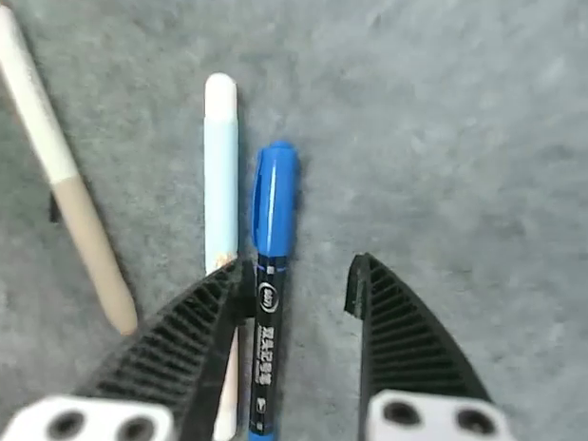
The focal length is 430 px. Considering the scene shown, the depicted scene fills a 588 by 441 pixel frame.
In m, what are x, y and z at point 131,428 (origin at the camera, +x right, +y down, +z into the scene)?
(-0.028, 0.035, 0.073)

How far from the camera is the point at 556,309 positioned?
0.16 meters

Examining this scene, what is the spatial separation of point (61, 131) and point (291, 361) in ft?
0.41

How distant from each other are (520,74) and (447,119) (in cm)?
2.7

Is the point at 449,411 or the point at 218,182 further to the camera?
the point at 218,182

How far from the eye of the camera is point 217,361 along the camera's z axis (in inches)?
4.09

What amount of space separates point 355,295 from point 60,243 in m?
0.12

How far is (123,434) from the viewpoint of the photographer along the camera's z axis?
0.237 ft

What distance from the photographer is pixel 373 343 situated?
0.10m

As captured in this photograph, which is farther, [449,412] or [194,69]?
[194,69]

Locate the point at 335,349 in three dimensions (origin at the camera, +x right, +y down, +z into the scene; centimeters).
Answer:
(1.7, 5.1, 17.4)

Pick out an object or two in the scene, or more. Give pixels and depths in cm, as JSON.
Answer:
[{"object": "beige pen", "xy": [62, 192], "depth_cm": 15.6}, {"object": "glossy blue marker", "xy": [271, 206], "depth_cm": 15.3}, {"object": "pale blue pen", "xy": [221, 162], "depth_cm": 15.2}, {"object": "grey felt table", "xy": [480, 106], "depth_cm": 15.3}]

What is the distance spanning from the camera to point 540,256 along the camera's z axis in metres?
0.16

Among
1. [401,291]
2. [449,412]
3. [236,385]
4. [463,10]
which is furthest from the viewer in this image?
[236,385]

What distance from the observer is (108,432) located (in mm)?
71

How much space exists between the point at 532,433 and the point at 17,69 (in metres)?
0.24

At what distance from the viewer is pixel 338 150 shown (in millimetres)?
159

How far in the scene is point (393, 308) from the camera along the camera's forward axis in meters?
0.11
